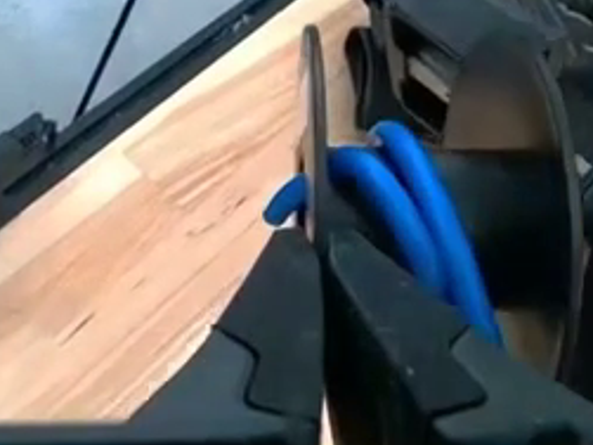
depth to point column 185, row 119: 390 mm
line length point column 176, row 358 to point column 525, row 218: 236 mm
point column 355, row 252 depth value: 96 mm
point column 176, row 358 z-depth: 337 mm
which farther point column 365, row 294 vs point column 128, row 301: Point column 128, row 301
